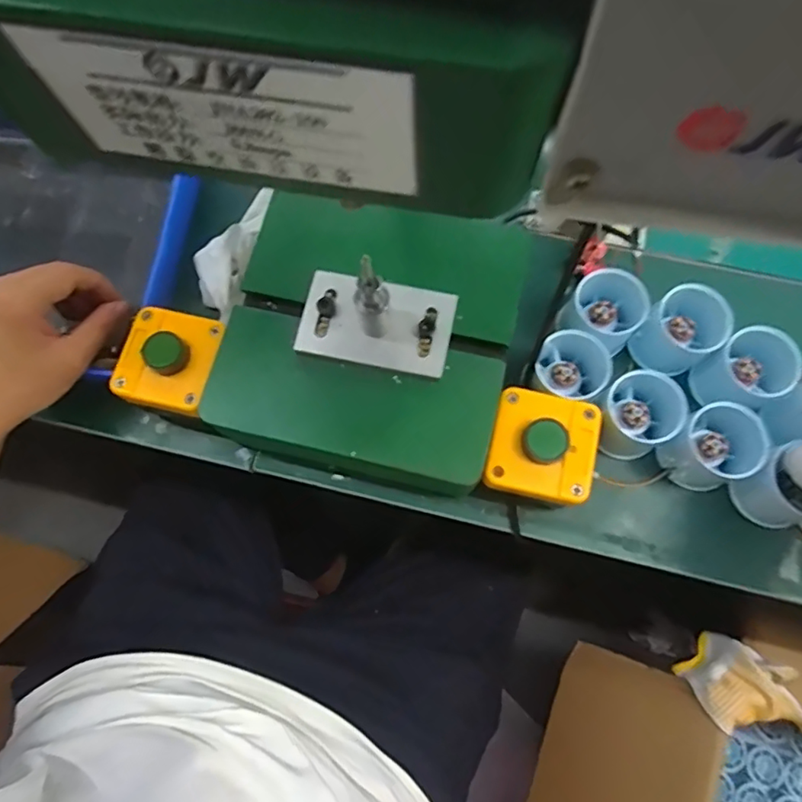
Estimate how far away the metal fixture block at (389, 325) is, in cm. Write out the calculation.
Edges: (303, 308), (450, 338)
Physical span: about 9.4 cm
Span in pixels = sqrt((450 - 303)^2 + (338 - 308)^2) = 150 px
Focal length: about 570 px
Depth = focal length * physical span / span in pixels = 570 * 9.4 / 150 = 35.7 cm
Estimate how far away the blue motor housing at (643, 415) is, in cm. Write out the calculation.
Edges: (637, 369), (637, 459)
Physical span: about 6.5 cm
Span in pixels = 459 - 369 = 90 px
Depth = focal length * physical span / span in pixels = 570 * 6.5 / 90 = 41.2 cm
